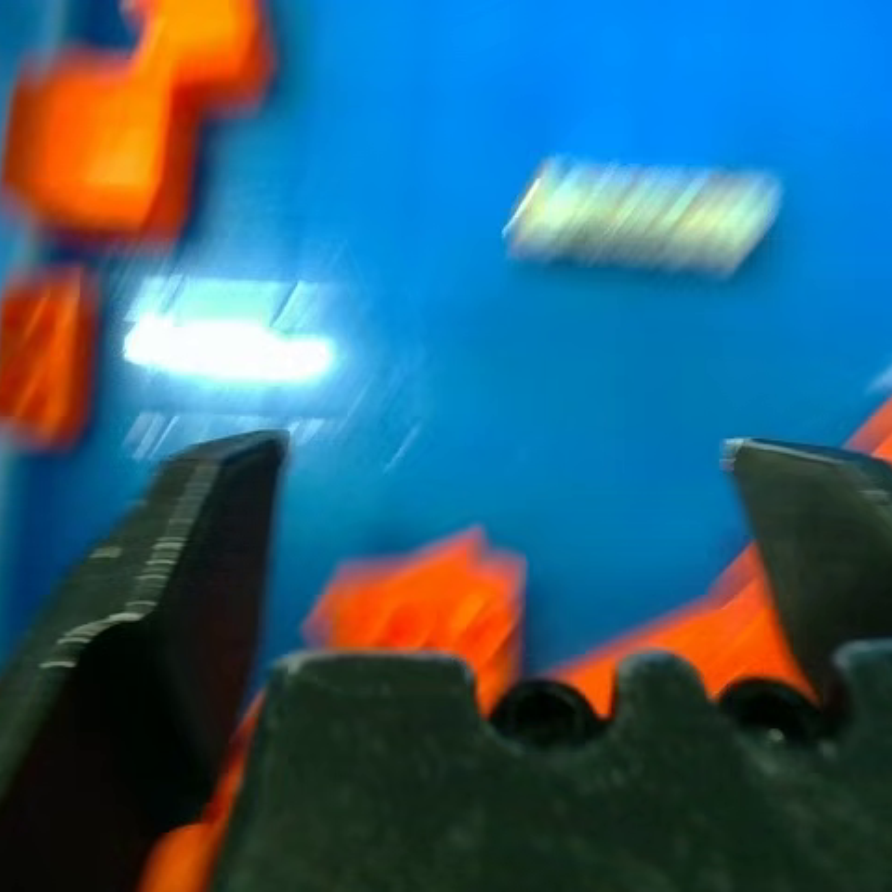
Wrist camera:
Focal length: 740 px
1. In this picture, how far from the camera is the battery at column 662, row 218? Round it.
5 inches.
